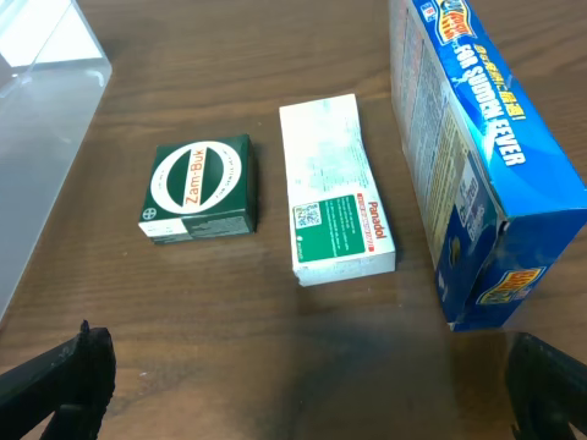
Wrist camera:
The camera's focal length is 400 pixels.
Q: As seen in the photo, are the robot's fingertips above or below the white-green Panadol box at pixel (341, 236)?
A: below
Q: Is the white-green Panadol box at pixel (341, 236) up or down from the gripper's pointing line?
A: down
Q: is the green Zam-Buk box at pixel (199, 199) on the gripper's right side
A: nope
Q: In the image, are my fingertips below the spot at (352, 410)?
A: nope
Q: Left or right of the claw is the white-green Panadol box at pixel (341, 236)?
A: right
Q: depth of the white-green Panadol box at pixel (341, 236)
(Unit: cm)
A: 20.1
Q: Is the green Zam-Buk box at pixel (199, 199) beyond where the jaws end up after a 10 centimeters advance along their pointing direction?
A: yep
